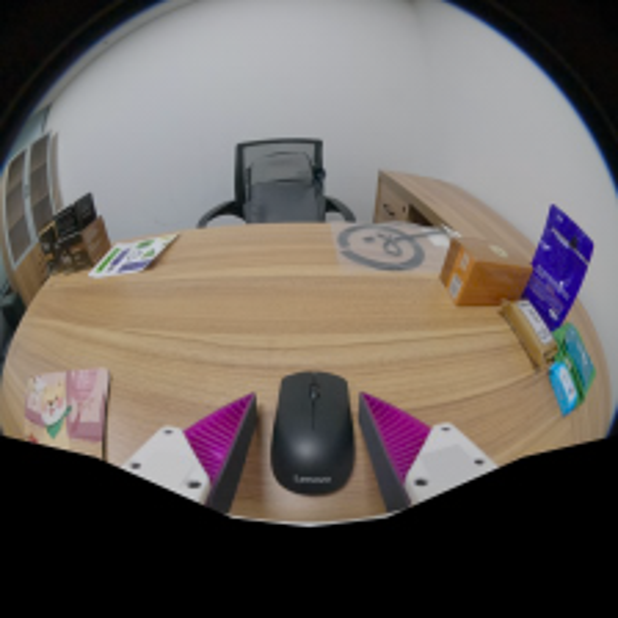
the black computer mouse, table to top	0.030m
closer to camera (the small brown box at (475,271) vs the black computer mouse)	the black computer mouse
